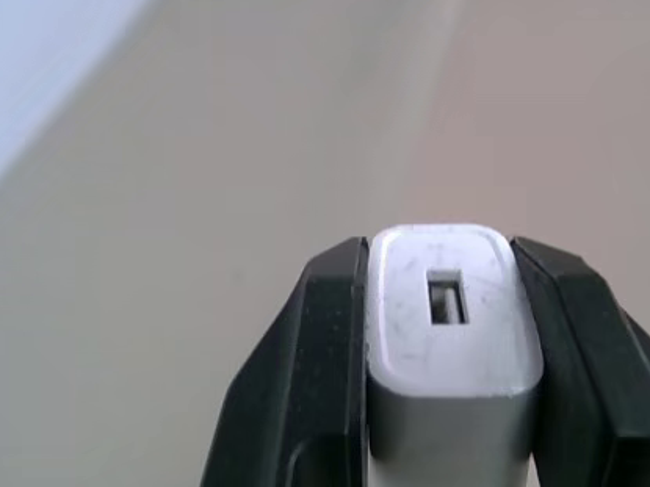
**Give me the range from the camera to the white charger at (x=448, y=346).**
7.5 centimetres.

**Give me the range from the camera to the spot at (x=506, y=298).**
8.1 centimetres.

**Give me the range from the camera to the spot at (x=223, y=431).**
6.4 centimetres.

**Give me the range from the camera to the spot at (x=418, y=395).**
7.0 centimetres.

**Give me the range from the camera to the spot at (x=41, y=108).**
60.6 centimetres.

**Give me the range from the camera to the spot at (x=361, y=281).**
8.2 centimetres.

